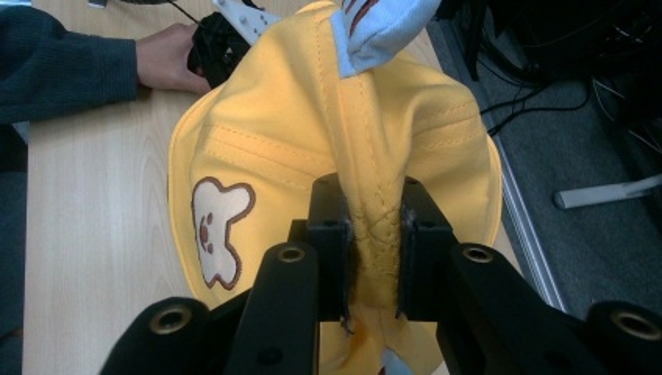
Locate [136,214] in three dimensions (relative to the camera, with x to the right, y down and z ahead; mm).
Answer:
(-226, 32, 393)

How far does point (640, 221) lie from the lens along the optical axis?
4.624 ft

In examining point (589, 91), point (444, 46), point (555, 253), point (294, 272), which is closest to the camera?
point (294, 272)

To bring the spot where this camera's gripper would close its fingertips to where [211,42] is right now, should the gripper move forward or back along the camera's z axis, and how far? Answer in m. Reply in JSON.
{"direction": "forward", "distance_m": 0.270}

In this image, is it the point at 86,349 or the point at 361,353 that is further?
the point at 86,349

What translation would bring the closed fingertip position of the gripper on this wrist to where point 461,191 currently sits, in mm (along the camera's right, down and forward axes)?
(48, -5, 35)

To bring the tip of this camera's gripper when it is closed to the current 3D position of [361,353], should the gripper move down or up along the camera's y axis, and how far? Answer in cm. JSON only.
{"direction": "down", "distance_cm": 4.1}

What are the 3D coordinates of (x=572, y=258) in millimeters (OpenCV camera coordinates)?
(909, 269, 1266)

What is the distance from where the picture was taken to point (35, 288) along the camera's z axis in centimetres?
34.7

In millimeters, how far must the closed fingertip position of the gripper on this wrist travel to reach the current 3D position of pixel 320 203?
26

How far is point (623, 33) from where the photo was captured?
1.401m

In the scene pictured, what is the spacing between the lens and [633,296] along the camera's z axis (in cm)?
127.3

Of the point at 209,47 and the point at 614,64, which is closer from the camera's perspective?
the point at 209,47

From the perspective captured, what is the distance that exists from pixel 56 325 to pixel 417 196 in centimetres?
41.3

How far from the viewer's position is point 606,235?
1.341 m

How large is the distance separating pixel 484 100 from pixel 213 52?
1.318 meters

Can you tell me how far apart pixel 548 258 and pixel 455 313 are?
142.4cm

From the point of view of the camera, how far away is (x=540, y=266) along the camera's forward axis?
121.9 centimetres

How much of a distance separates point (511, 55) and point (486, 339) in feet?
5.740

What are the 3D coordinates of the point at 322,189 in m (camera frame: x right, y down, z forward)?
(-0.002, 0.001, 0.098)

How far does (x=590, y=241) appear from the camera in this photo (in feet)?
4.305

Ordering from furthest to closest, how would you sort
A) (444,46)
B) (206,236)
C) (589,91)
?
(589,91)
(444,46)
(206,236)

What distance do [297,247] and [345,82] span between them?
44 mm

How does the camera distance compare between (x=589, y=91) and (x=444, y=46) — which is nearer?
(x=444, y=46)

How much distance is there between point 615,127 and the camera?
156.7 centimetres

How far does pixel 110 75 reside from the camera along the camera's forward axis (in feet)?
1.287

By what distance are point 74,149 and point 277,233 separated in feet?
1.343
